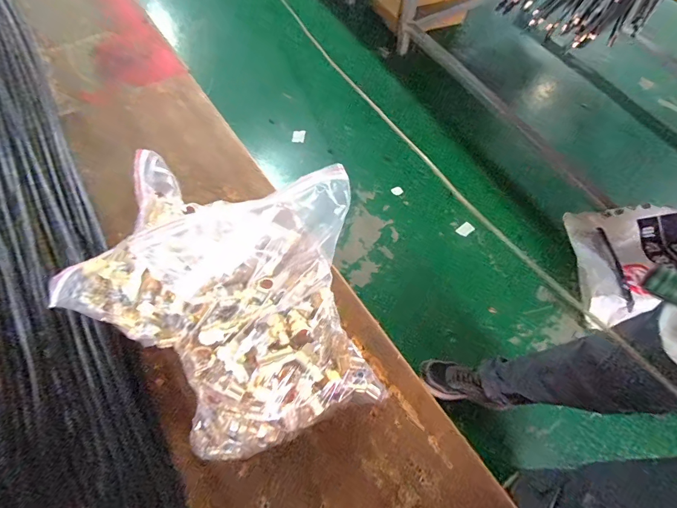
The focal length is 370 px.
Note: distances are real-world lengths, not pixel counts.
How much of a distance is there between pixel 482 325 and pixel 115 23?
115.2 centimetres

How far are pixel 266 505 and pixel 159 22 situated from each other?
228.3 cm

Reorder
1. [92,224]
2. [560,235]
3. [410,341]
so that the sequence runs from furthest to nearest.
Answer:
[560,235] > [410,341] > [92,224]

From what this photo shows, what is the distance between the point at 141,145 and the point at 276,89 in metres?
1.166

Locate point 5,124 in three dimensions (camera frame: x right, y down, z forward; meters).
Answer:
(-0.453, -0.176, 0.504)

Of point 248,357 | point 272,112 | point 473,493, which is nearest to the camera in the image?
point 248,357

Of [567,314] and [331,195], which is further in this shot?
[567,314]

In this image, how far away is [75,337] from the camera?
14.82 inches

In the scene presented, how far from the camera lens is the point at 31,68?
0.562 metres

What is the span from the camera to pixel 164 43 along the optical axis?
0.595 metres

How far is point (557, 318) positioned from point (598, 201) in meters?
0.444

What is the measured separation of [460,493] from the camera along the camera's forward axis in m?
0.332

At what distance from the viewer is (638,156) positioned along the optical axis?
1573 mm

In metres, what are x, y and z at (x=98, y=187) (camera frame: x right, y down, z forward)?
(-0.303, -0.085, 0.469)

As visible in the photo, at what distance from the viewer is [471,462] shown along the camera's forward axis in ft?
1.124

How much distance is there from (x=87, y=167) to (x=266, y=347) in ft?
1.236

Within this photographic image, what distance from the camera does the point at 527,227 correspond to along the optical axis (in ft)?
4.517

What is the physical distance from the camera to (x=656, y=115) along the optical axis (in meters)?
1.721

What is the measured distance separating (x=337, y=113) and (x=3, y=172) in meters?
1.246

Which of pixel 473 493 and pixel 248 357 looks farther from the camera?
pixel 473 493

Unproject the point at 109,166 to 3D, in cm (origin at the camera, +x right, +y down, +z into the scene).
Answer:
(-29.9, -11.4, 48.3)

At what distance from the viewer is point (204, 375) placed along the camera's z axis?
0.291 meters
